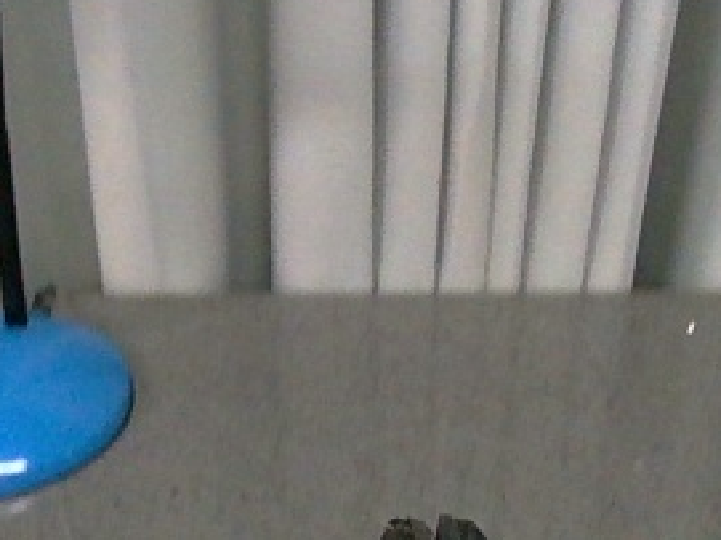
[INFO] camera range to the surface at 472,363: 56.8 centimetres.
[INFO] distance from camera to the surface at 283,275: 63.4 centimetres.
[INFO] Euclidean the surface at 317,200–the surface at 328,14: 11.1 centimetres.
